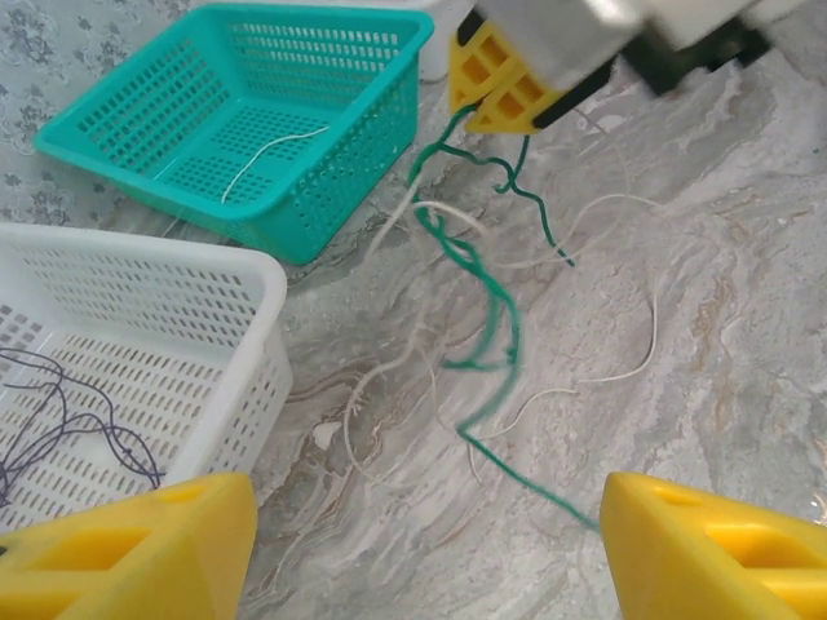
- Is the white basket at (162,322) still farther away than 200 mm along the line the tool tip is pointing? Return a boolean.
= True
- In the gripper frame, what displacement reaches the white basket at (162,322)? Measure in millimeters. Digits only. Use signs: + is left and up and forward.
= (214, -113, 294)
